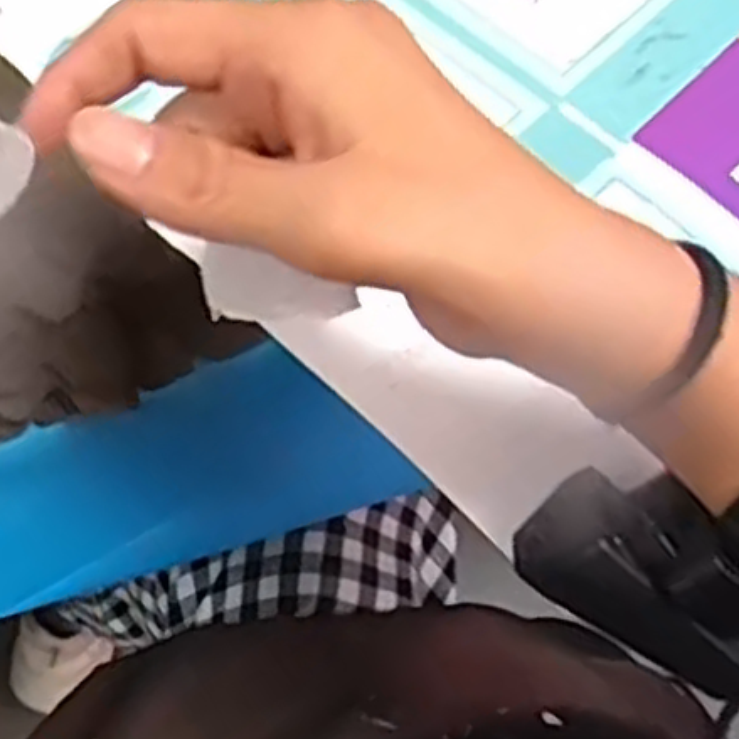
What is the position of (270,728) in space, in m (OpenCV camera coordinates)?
(-0.043, 0.153, 0.452)

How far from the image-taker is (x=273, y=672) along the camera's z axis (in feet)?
1.505

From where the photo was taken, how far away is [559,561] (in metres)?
0.294

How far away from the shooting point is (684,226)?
1.337 feet

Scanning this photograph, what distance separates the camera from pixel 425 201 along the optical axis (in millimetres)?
230

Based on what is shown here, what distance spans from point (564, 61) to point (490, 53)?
0.029 m

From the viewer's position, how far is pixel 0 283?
300mm

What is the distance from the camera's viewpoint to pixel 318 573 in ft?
1.564

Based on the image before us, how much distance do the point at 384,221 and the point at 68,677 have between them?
2.646 ft

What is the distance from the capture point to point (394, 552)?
0.500 meters

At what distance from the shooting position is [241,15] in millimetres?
237

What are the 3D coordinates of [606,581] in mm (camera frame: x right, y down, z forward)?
(60, 55, 290)

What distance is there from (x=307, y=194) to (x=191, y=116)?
0.050 m

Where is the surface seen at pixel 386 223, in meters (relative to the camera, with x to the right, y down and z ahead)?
(0.003, -0.030, 0.226)

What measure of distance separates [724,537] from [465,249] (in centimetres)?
10.7

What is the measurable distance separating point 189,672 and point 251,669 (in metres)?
0.028

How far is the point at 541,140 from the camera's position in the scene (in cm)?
41.9
